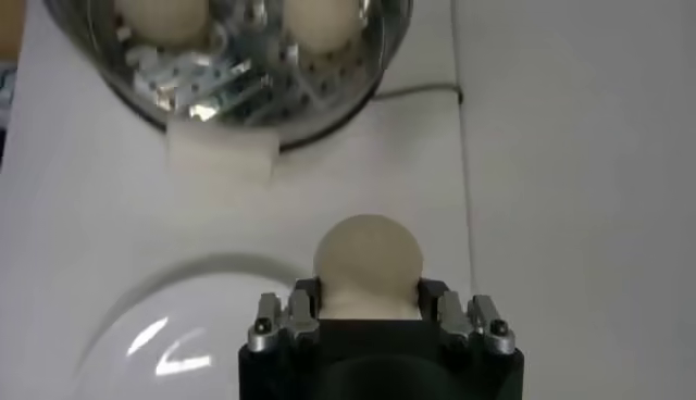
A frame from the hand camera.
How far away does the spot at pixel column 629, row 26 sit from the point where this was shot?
29.1 cm

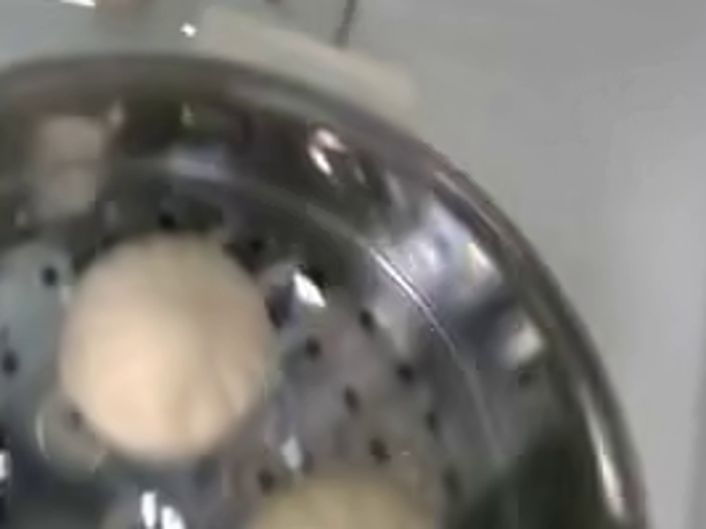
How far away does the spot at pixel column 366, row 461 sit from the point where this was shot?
32.5 cm

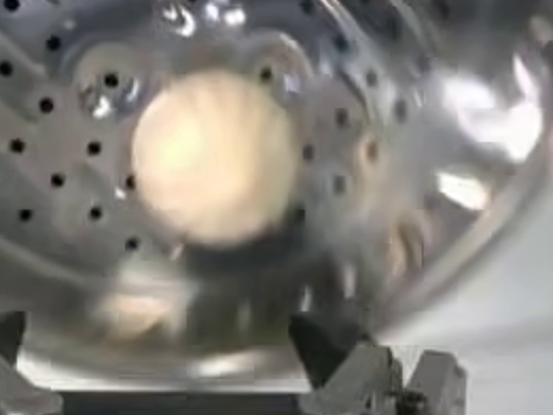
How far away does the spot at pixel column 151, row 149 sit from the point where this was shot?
30.8 cm

